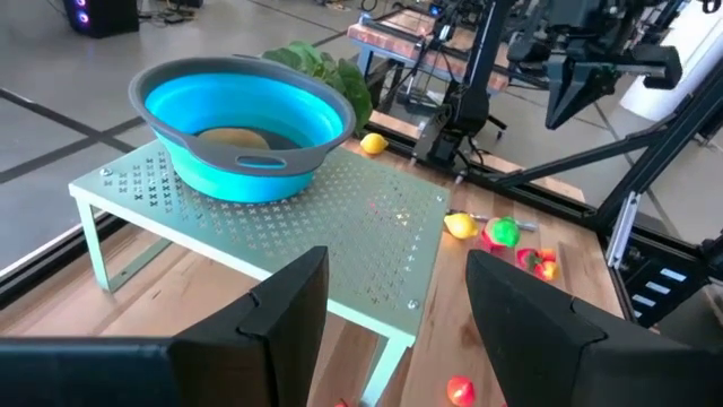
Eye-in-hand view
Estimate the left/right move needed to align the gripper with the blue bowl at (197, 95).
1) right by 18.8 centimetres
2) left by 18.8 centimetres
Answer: 2
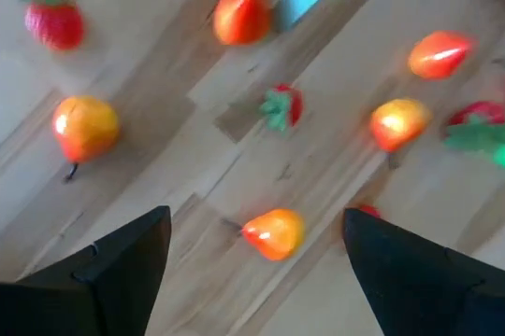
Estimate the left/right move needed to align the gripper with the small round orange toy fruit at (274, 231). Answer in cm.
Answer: right by 1.8 centimetres
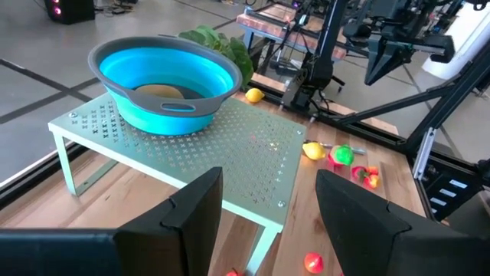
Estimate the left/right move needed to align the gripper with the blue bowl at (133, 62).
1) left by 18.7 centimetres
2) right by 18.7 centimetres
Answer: 1
